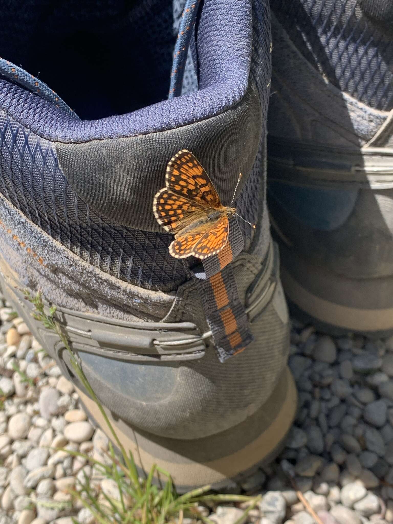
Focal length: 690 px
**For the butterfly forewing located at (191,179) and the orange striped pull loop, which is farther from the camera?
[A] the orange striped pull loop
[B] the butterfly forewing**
[A] the orange striped pull loop

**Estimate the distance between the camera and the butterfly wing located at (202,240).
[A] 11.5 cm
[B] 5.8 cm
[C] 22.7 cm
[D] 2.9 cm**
[C] 22.7 cm

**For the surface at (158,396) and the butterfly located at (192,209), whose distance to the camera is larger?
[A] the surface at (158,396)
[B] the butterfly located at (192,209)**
[A] the surface at (158,396)

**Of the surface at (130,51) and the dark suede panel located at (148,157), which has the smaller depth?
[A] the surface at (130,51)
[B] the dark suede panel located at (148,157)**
[B] the dark suede panel located at (148,157)

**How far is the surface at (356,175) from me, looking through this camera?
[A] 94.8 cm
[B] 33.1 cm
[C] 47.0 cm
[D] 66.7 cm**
[B] 33.1 cm

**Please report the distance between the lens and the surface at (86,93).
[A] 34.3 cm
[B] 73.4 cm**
[A] 34.3 cm

